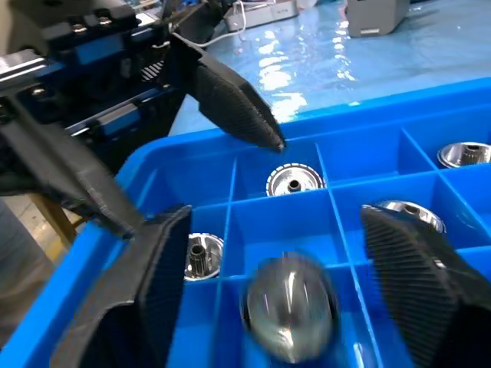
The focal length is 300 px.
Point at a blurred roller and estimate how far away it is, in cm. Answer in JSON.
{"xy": [291, 308], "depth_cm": 10.5}
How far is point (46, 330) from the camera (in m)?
0.113
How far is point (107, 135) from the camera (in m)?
0.127
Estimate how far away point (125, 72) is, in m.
0.131
